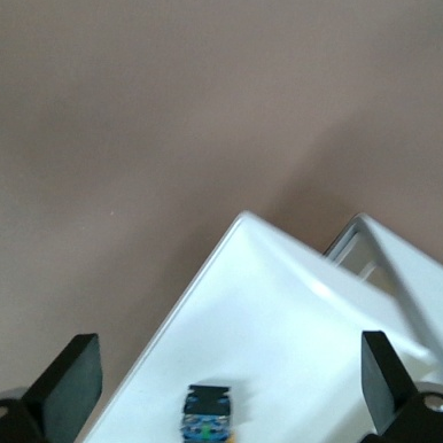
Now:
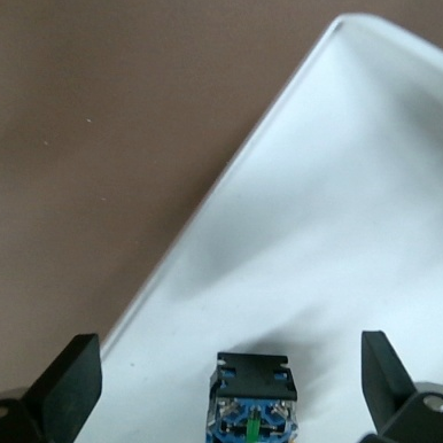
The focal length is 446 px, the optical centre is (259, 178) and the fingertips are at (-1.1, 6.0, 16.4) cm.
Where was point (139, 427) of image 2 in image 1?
[144, 426]
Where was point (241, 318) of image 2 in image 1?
[201, 366]
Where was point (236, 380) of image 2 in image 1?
[197, 402]
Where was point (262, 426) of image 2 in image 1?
[211, 428]
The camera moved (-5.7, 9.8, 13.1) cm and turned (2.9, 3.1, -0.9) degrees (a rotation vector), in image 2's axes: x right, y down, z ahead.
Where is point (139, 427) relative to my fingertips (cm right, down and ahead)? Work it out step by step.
Match in image 1: (144, 426)
Lens distortion: small
Corrected for the turn = (144, 426) rotated by (-2.9, -3.1, 0.9) degrees = (110, 459)
Disparity in y = 459 - 427 = 32 px
Pixels from centre = 459 - 178 = 281 px
Depth = (focal length · move down - pixels from centre · move ahead) / disparity = (446 · 9.8 - 281 · 13.1) / 32 = (4370.8 - 3681.1) / 32 = 689.7 / 32 = 21.6 cm
Right of the camera ≈ -5.9 cm
Down from the camera ≈ 12.2 cm
From the fingertips = (right, down, depth) - fingertips = (-5.9, 12.2, 21.6) - (-1.1, 6.0, 16.4) = (-4.8, 6.2, 5.2) cm
Between the fingers? no
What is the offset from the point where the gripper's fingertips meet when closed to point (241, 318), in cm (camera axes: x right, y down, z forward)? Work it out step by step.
Match in image 1: (201, 366)
Lens distortion: small
Corrected for the turn = (201, 366) rotated by (-2.9, -3.1, 0.9) degrees = (171, 394)
Disparity in y = 394 - 318 = 76 px
Pixels from centre = 394 - 178 = 216 px
Depth = (focal length · move down - pixels from centre · move ahead) / disparity = (446 · 9.8 - 216 · 13.1) / 76 = (4370.8 - 2829.6) / 76 = 1541.2 / 76 = 20.3 cm
Right of the camera = (x - centre x) · depth / focal length = (241 - 259) · 20.3 / 446 = -0.8 cm
Down from the camera = (y - centre y) · depth / focal length = (318 - 178) · 20.3 / 446 = 6.4 cm
From the fingertips = (right, down, depth) - fingertips = (-0.8, 6.4, 20.3) - (-1.1, 6.0, 16.4) = (0.3, 0.4, 3.9) cm
Between the fingers? no
